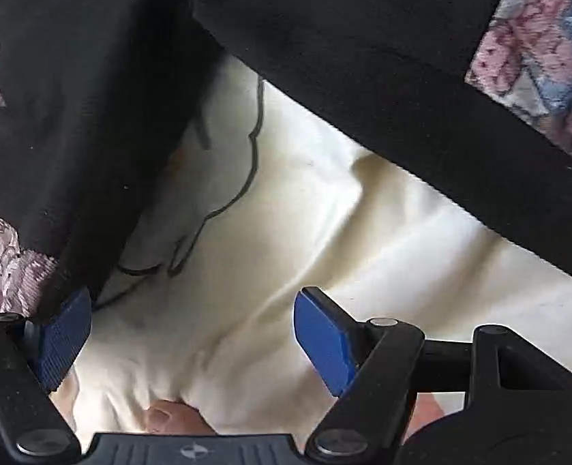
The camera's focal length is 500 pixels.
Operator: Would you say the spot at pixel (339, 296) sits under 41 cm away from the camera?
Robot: Yes.
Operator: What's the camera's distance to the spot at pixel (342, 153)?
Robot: Around 0.199 m.
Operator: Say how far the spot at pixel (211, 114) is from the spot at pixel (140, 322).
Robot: Around 0.123 m.
